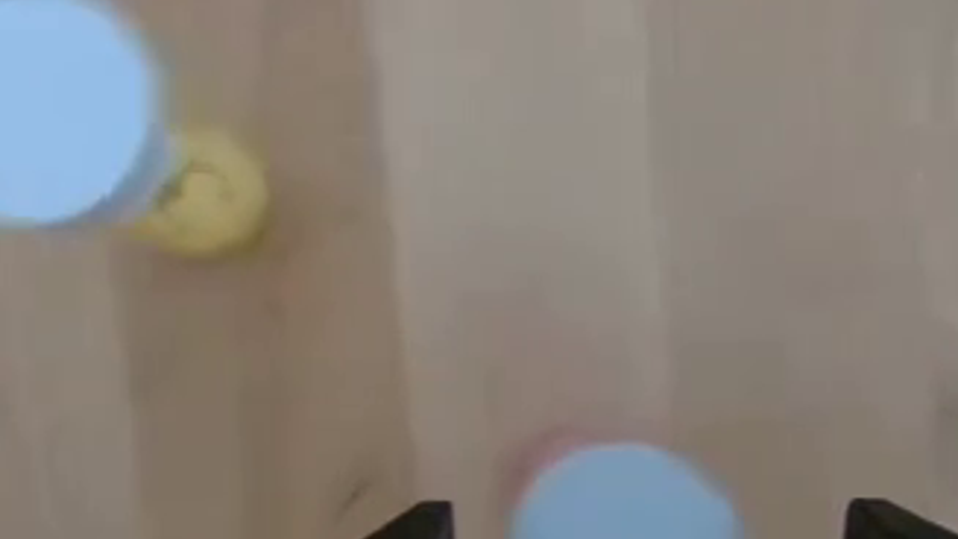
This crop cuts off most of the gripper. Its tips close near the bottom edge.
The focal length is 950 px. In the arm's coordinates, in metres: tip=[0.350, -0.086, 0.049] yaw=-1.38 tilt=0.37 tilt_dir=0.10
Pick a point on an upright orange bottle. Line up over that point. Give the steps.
Upright orange bottle: pixel (33, 101)
Spot straight below the gripper: (647, 535)
Offset right in the image ~ -0.066 m
Offset up in the image ~ 0.048 m
Image right, in the arm's axes = (cos(yaw), sin(yaw)) = (cos(-1.38), sin(-1.38)) = (0.190, -0.982)
Image up, in the arm's axes = (-sin(yaw), cos(yaw)) = (0.982, 0.190)
Move = offset right * image right + offset up * image up = -0.066 * (0.190, -0.982) + 0.048 * (0.982, 0.190) = (0.035, 0.074) m
Target = tip + move = (0.350, -0.086) + (0.035, 0.074) = (0.385, -0.012) m
Length of the move = sqrt(0.035**2 + 0.074**2) = 0.082 m
Lined up before moving (within 0.02 m)? 0.082 >= 0.02, so no
